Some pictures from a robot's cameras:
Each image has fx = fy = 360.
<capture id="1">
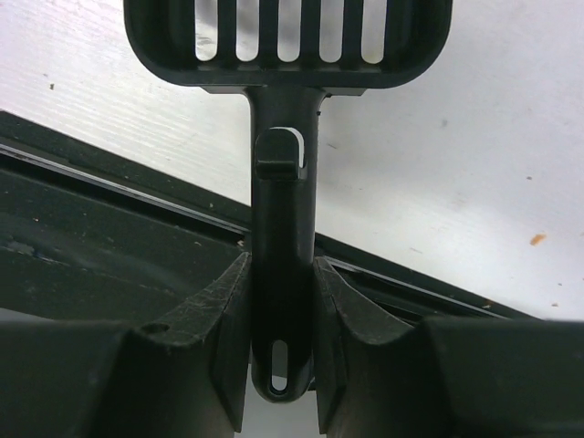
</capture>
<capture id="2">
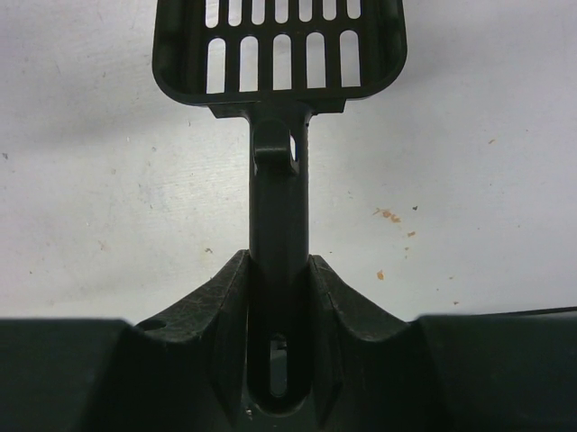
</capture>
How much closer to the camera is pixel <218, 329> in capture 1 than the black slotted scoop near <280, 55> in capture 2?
18.1 cm
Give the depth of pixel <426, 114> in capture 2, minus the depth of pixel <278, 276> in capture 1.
14.1 cm
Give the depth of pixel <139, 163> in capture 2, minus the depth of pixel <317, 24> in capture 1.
17.5 cm
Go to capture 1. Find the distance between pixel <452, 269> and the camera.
24.8 cm
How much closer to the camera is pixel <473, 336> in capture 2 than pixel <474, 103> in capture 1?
14.3 cm
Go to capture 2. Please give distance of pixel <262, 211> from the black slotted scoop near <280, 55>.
17.2 cm
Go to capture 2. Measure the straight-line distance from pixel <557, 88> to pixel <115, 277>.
40.5 cm
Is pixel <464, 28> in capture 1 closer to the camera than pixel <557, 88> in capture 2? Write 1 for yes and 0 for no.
1
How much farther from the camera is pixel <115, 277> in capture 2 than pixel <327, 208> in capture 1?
13.1 cm
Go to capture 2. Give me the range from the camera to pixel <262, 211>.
12.6 cm
